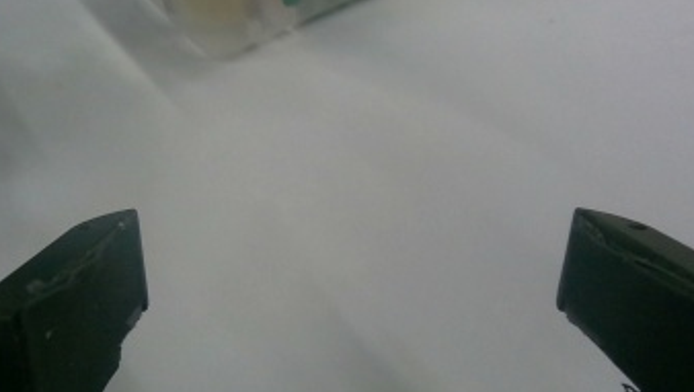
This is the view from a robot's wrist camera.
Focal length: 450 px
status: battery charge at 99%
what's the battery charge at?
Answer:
the battery charge is at 99%.
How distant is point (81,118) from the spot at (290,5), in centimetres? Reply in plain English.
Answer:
About 13.8 centimetres apart.
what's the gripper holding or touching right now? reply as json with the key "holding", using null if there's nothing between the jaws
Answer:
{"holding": null}
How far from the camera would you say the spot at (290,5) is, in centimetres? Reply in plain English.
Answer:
Approximately 27.0 centimetres.
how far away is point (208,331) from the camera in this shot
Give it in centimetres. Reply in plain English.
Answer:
About 16.7 centimetres from the camera.
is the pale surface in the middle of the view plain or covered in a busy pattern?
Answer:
mostly plain, with soft shadows
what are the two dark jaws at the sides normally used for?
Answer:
gripping and picking things up
